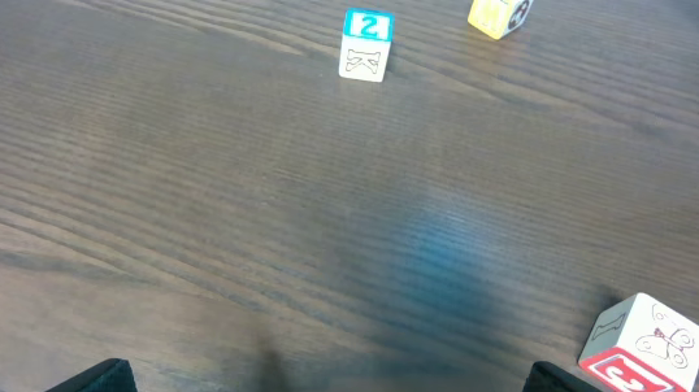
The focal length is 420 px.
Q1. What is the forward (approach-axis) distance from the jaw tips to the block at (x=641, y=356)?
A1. 5.5 centimeters

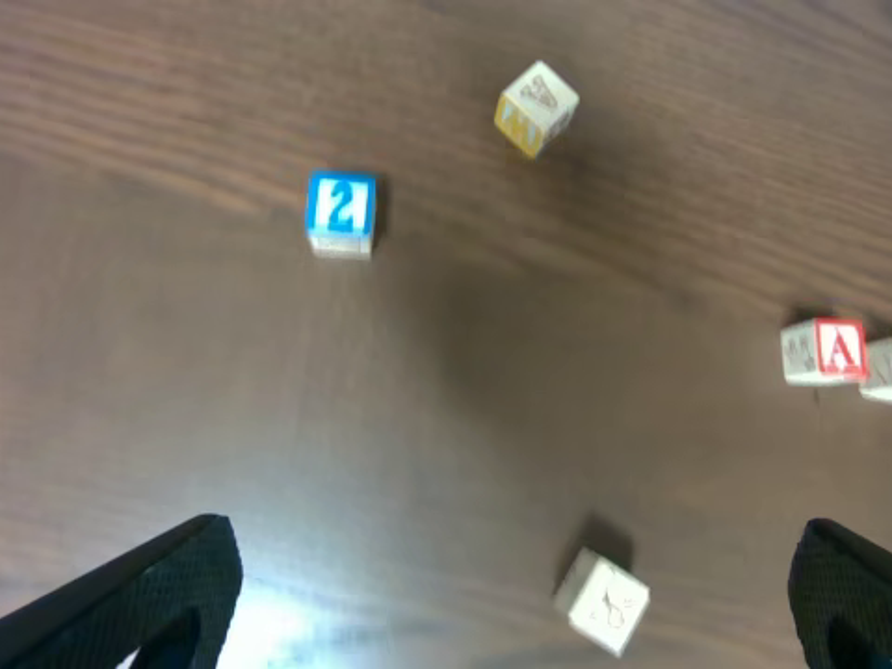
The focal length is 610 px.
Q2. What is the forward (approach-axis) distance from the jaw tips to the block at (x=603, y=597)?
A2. 12.2 centimeters

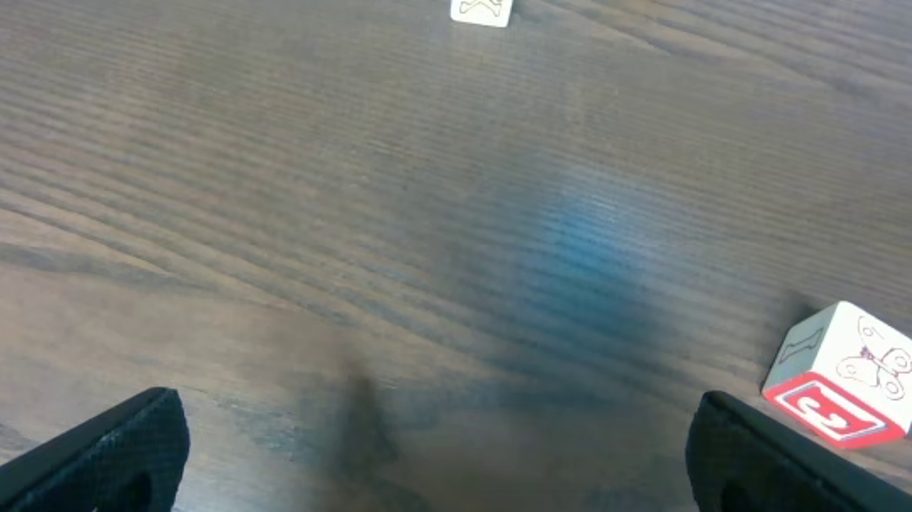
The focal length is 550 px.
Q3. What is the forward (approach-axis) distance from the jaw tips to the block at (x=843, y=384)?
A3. 5.5 centimeters

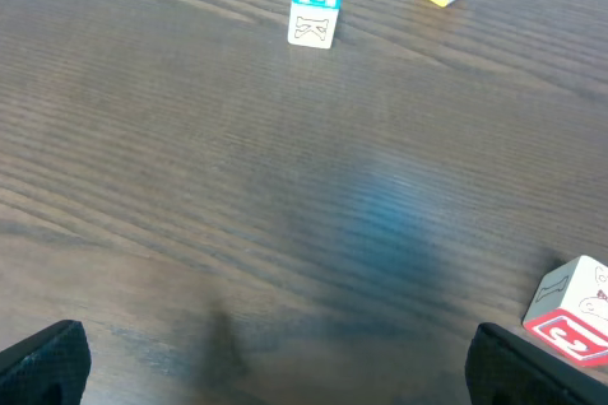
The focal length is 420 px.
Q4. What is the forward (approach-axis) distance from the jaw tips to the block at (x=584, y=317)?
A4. 5.5 centimeters

